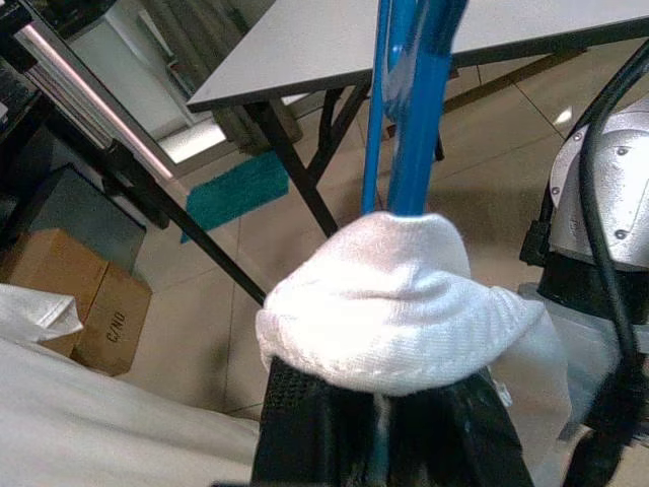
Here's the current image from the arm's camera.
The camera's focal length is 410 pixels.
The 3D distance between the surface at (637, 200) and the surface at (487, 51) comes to 23.5 cm.
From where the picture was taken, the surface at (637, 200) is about 19.1 cm away.
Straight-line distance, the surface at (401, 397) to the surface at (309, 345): 1.6 cm.
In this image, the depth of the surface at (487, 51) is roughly 36.9 cm.
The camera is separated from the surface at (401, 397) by 6.2 cm.
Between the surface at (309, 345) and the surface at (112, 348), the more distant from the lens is the surface at (112, 348).
